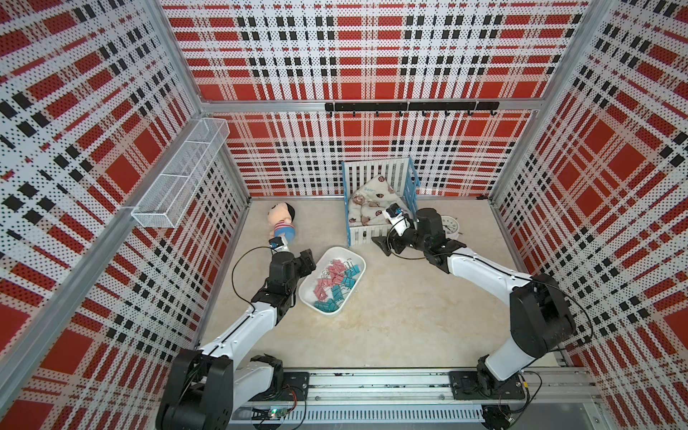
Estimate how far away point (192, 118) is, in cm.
88.7
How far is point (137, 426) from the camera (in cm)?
66.3
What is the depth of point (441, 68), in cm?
84.1
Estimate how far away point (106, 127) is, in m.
0.593
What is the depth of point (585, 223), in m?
0.778
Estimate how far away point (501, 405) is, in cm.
71.0
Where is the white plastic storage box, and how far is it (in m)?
(328, 289), 0.935 m
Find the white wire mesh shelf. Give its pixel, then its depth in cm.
(162, 206), 69.4 cm
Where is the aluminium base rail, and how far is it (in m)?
(312, 397), 0.734 m
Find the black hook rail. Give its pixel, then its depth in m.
(468, 106), 0.904 m
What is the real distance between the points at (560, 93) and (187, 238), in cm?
132.3
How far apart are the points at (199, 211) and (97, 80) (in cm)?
45.1
